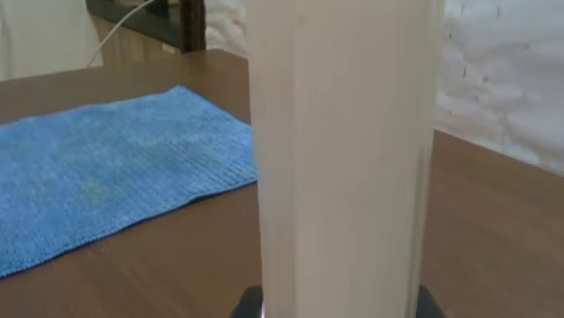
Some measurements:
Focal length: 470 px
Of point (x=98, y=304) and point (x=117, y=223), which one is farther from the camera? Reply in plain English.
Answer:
Point (x=117, y=223) sits farther back.
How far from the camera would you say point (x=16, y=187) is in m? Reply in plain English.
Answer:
It's roughly 0.457 m from the lens.
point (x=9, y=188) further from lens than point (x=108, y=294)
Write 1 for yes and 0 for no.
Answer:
1
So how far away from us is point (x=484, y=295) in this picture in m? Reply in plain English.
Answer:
0.312 m, roughly.
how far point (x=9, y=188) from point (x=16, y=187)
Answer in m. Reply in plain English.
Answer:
It comes to 0.006 m.
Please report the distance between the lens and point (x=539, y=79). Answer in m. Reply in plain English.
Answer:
Looks like 0.456 m.
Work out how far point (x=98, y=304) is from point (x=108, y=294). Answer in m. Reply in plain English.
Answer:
Looks like 0.010 m.
